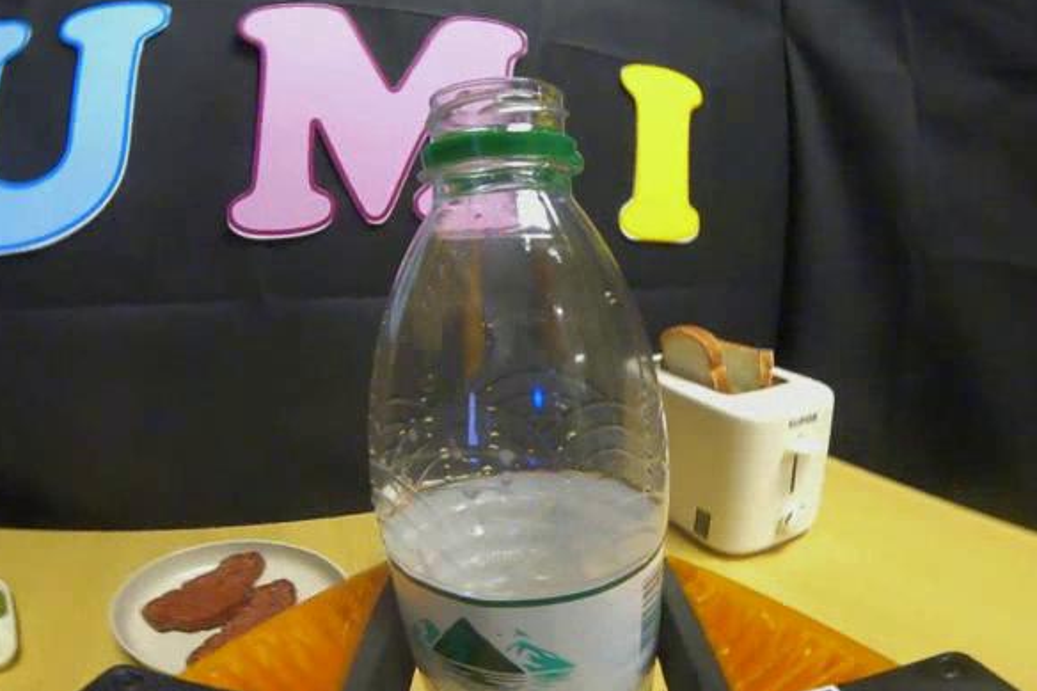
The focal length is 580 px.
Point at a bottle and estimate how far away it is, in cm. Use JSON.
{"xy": [522, 468], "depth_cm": 10.1}
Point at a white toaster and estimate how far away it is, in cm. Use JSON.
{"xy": [750, 460], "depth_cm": 43.5}
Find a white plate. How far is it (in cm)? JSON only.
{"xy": [148, 592], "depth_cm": 34.7}
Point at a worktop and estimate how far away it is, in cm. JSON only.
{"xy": [991, 610], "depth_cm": 31.0}
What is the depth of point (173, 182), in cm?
48.1
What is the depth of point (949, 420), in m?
0.82
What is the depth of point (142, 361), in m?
0.48
